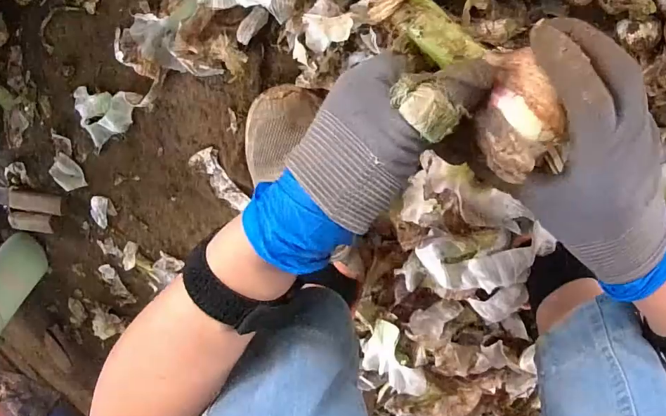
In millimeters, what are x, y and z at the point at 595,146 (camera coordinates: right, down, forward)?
(113, -26, 160)

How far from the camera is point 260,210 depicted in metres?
0.210

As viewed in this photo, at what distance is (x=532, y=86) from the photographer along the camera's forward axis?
173 millimetres

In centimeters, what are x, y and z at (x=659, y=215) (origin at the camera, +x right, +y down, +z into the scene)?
(17.0, 0.7, 17.9)

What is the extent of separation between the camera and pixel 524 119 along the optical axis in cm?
17.6

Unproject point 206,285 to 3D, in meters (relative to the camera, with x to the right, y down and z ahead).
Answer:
(-0.067, 0.041, 0.218)

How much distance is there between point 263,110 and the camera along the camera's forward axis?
37.2 centimetres

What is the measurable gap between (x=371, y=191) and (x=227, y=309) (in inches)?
3.88

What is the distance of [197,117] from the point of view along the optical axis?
1.440 ft

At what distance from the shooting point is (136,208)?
0.527 meters

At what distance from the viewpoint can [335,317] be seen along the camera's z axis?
0.968 ft

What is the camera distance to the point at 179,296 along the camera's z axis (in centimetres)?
22.3

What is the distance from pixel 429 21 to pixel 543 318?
0.884 ft

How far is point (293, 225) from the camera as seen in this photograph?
0.667 feet
